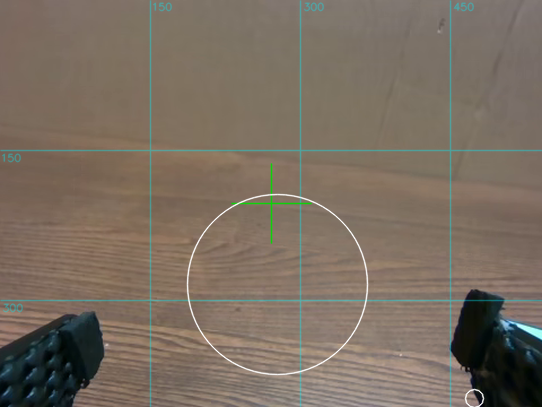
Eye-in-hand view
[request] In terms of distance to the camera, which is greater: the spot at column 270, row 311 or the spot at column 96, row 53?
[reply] The spot at column 96, row 53 is deeper.
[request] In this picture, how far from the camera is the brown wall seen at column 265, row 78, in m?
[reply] The brown wall seen at column 265, row 78 sits about 0.561 m away.
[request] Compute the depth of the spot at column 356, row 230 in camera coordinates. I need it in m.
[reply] Depth: 0.456 m.
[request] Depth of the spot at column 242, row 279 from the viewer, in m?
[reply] The camera is 0.354 m from the spot at column 242, row 279.
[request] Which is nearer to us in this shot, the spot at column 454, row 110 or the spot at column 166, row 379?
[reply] The spot at column 166, row 379 is nearer the lens.
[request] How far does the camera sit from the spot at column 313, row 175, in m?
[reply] The camera is 0.576 m from the spot at column 313, row 175.
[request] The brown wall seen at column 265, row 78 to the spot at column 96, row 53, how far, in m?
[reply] Roughly 0.260 m in a straight line.
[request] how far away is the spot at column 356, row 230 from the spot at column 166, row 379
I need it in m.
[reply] My estimate is 0.283 m.
